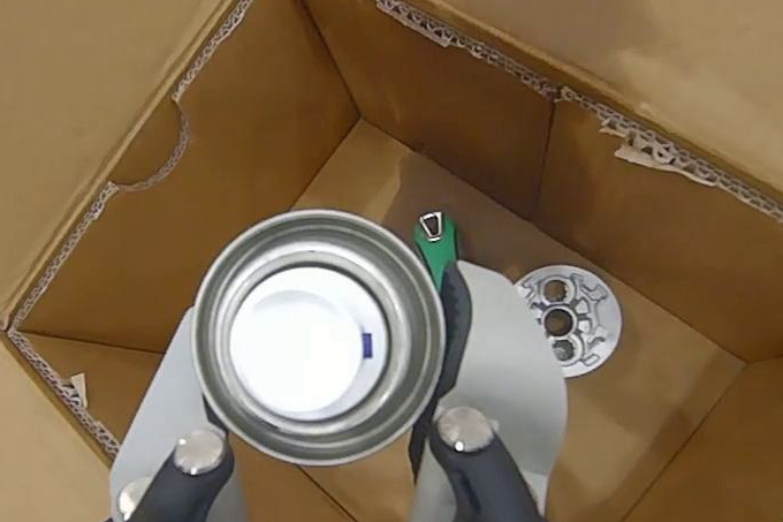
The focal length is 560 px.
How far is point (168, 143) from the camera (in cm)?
28.0
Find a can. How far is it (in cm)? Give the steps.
Location: (317, 322)
Edge pixels: (318, 210), (318, 464)
Size in the image = 464 - 210 = 254 px
Actual size ~ 4.4 cm
Depth = focal length * actual size / size in the image = 560 * 4.4 / 254 = 9.7 cm
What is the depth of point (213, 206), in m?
0.34
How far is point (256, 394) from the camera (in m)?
0.09
